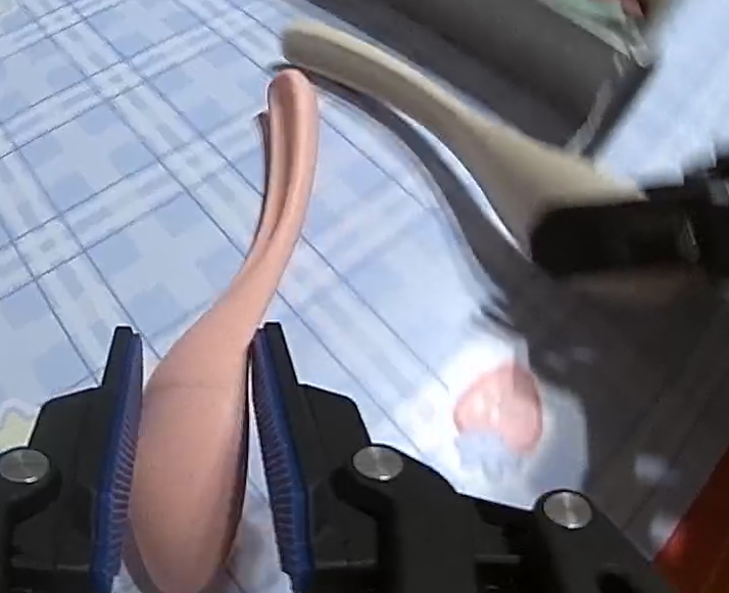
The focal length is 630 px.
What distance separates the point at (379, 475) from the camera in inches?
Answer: 3.3 in
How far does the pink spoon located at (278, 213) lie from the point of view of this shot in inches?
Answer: 6.6 in
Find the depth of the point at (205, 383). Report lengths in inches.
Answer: 4.8 in
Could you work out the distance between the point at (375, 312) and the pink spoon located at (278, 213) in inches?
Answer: 1.5 in
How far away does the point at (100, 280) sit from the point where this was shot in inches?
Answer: 6.3 in
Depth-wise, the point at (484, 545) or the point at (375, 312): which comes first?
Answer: the point at (484, 545)
